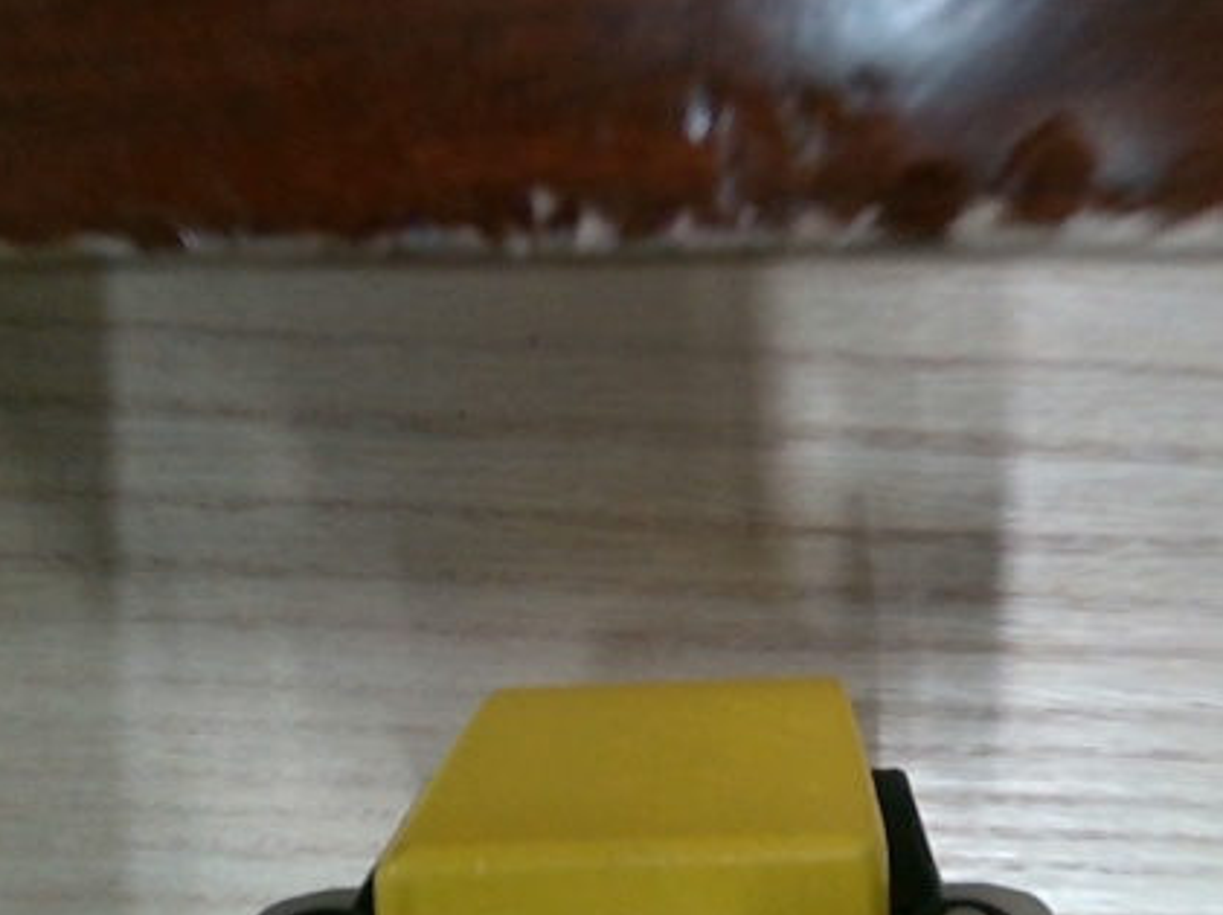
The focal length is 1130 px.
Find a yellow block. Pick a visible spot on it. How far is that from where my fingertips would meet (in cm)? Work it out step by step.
Where the fingertips would meet: at (668, 823), depth ≈ 16.4 cm
Yellow block: at (634, 881), depth ≈ 10.7 cm
Forward = object depth - fingertip depth = 10.7 - 16.4 = -5.7 cm
Right of the fingertips ≈ 0.1 cm
Down from the fingertips ≈ -1.5 cm
Straight-line distance = √(forward² + right² + down²) = √((-5.7)² + 0.1² + (-1.5)²) = 5.9 cm
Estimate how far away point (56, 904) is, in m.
0.163
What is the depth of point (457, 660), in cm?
16.1
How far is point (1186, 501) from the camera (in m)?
0.162
